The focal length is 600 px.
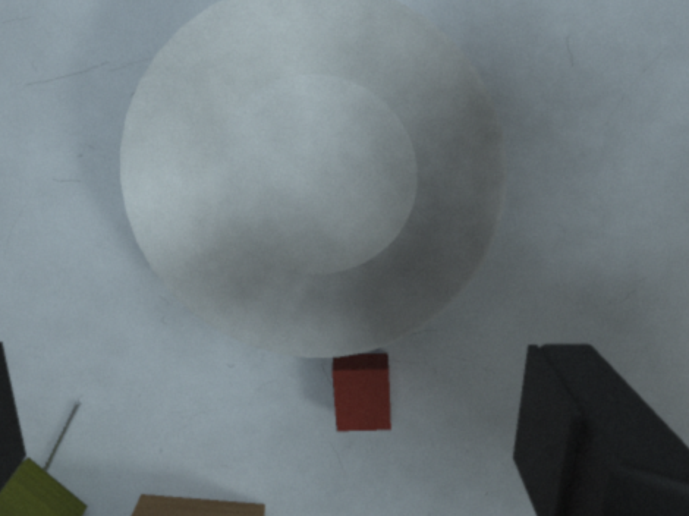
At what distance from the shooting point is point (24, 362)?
330 millimetres

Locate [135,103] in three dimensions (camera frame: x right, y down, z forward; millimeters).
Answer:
(-88, -65, 252)

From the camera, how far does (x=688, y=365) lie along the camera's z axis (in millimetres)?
319

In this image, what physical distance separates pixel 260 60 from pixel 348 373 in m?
0.157

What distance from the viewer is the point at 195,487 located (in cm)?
36.0

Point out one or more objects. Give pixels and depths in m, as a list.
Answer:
- block [362, 392]: 0.312 m

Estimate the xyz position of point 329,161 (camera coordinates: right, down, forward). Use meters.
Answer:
(-0.007, -0.045, 0.279)

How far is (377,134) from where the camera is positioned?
273mm

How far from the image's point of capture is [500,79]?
0.876ft

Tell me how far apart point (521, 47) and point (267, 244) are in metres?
0.146

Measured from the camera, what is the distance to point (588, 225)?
0.956 ft

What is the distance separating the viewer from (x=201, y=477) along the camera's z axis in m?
0.357

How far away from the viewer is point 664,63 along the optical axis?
10.34 inches
